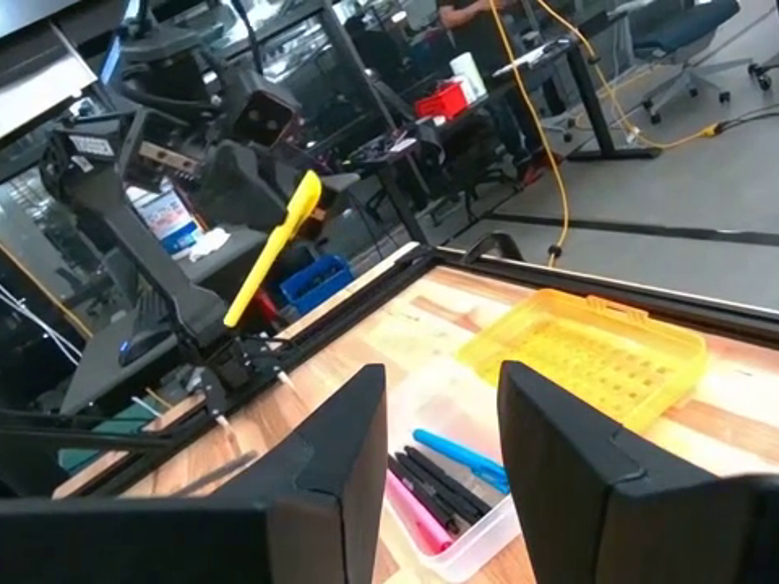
Question: Horizontally, relative to the yellow marker at x=302, y=203, is the black pen at x=435, y=508 left or right in the picture?
Answer: right

Question: To line up with the blue pen at x=486, y=469, should the gripper sidestep left or right?
Answer: right

Question: Quick one: is the gripper right or left of the dark pen at x=468, y=511 in the frame?
Answer: left

Question: For moving the blue pen at x=486, y=469 to the yellow marker at x=302, y=203, state the direction in the image: up or down.
Answer: up

Question: Advancing 10 centimetres: do the gripper fingertips pass the dark pen at x=468, y=511?
Answer: no

Question: If the gripper moves 60 centimetres forward, will its fingertips overshoot the blue pen at x=486, y=469?
Answer: yes

Question: in the photo, does the yellow marker at x=302, y=203 have to go down or up to get to the dark pen at x=468, y=511?
Answer: down

